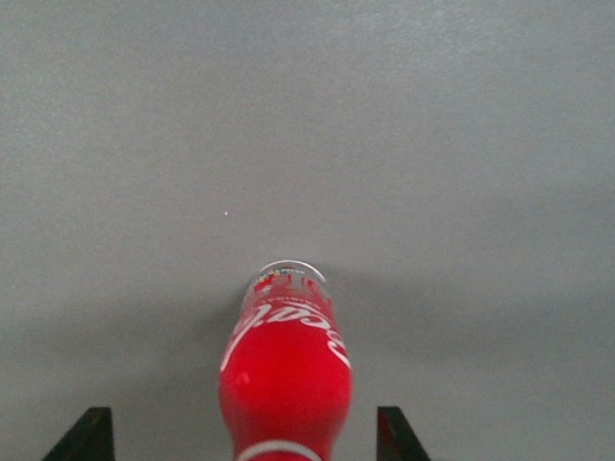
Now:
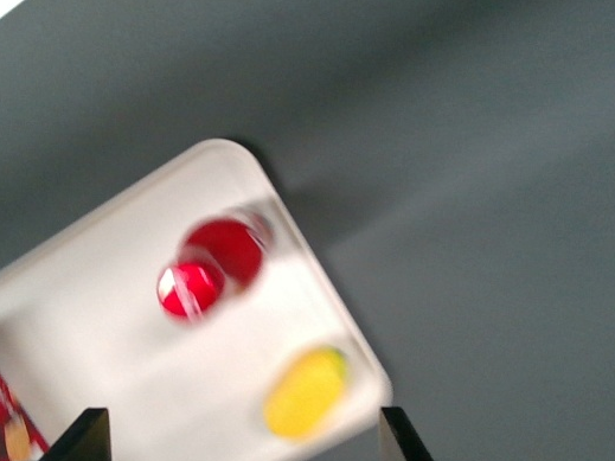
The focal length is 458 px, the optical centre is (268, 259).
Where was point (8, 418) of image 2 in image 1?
out of view
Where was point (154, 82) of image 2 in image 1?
out of view
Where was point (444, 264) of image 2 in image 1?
[66, 56]
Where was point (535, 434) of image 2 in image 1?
[142, 336]
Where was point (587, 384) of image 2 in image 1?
[222, 288]
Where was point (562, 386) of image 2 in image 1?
[190, 282]
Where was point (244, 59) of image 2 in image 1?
out of view
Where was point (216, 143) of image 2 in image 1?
out of view
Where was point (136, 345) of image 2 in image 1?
out of view
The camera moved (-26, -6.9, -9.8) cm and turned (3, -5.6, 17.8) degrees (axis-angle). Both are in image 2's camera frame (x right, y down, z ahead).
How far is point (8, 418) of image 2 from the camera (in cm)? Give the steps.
Match in image 1: out of view, so can't triangulate
Estimated depth: about 38.2 cm
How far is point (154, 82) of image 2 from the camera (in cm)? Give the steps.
Match in image 1: out of view, so can't triangulate
Estimated depth: about 36.0 cm
